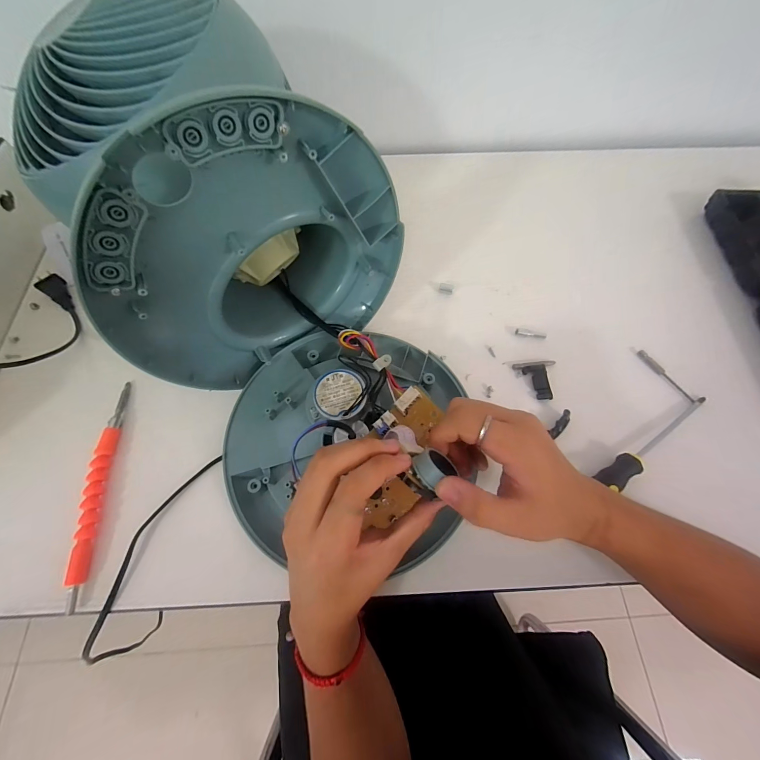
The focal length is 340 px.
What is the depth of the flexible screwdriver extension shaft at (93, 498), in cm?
33.0
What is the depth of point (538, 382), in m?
0.372
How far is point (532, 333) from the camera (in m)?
0.402
